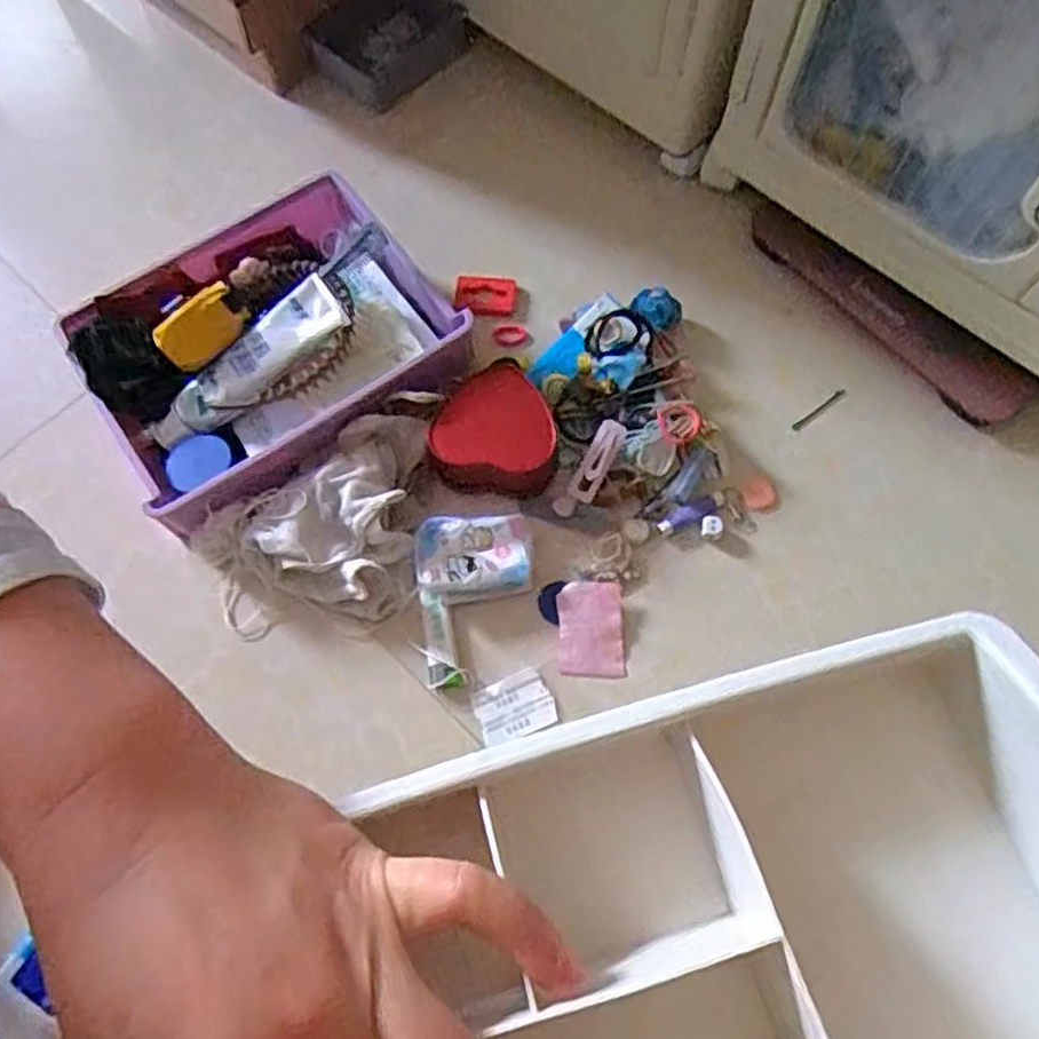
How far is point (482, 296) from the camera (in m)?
0.65
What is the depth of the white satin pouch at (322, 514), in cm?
55.6
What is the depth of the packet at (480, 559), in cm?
55.5
